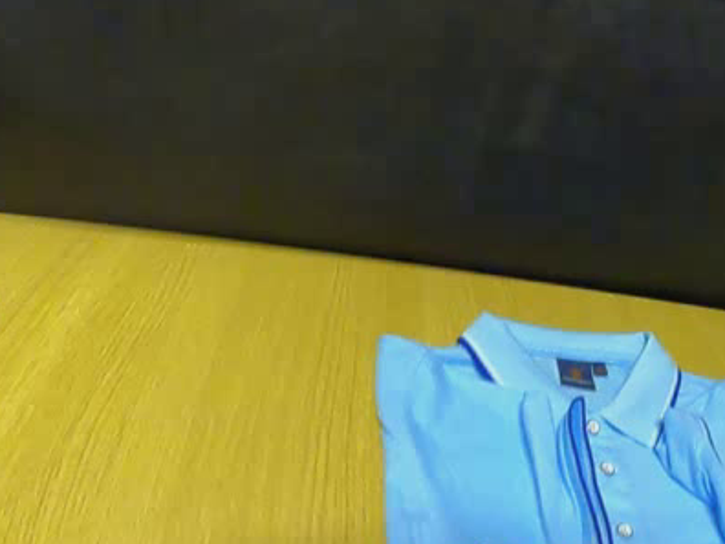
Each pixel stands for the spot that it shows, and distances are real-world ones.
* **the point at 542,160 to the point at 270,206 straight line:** 209 millimetres
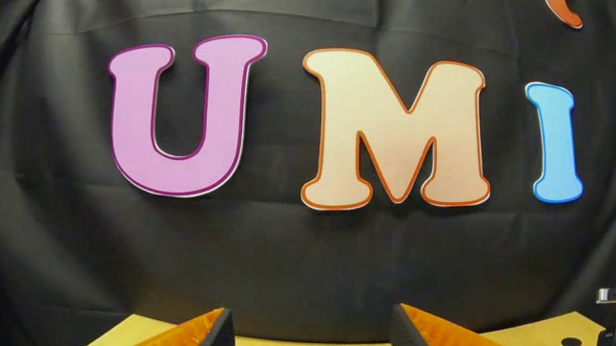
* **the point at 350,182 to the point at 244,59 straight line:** 285 millimetres
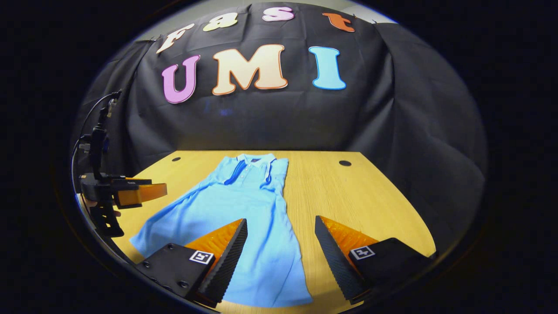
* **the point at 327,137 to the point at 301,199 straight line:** 438 millimetres
